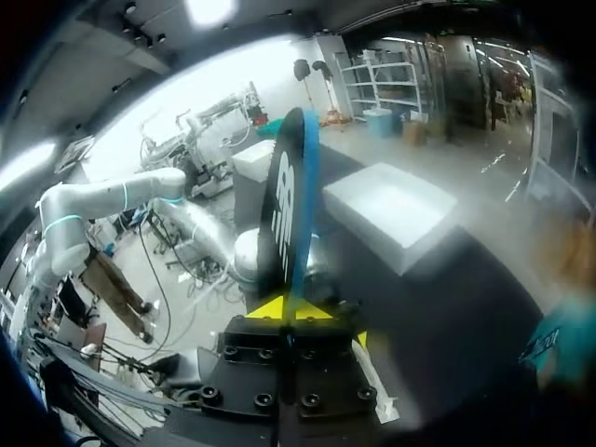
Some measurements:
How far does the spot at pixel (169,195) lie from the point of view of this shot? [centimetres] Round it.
53 cm.
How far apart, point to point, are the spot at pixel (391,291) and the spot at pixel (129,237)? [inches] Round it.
206 in.
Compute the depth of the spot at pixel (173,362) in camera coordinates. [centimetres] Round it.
76 cm.
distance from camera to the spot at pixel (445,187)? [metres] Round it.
1.68 m.
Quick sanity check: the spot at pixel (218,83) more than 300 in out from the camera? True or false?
False.
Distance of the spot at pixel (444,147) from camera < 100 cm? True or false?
False.
